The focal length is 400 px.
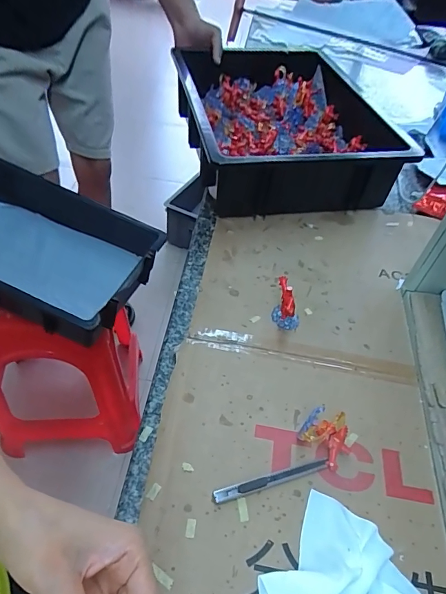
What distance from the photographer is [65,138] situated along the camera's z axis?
121.7 cm

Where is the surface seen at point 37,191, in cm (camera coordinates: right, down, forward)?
(-43.5, -22.8, 96.7)

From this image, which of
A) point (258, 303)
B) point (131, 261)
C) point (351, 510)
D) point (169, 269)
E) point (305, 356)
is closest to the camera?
point (351, 510)

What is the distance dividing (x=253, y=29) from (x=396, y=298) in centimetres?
124.2

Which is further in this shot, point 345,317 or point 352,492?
point 345,317

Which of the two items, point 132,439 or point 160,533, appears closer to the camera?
point 160,533

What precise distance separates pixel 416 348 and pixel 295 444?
0.21 meters

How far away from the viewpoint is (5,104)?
40.01 inches

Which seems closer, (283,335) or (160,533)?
(160,533)

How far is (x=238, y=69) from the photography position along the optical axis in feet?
3.17

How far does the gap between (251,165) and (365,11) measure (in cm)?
136.6

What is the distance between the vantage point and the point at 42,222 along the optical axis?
99.0 centimetres

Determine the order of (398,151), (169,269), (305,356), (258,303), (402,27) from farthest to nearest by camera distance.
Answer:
(169,269) → (402,27) → (398,151) → (258,303) → (305,356)

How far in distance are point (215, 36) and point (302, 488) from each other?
90.4 cm

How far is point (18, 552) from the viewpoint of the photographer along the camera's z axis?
0.591 ft

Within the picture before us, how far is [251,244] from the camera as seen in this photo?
612 millimetres

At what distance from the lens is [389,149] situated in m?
0.64

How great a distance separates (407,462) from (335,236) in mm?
372

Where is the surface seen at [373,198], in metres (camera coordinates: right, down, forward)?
(0.236, -0.141, 0.697)

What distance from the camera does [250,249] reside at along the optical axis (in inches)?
23.80

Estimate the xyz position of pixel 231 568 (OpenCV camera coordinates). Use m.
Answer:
(0.008, 0.225, 0.287)

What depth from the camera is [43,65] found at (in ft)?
3.58

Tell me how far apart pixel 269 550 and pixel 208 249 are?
0.41 metres
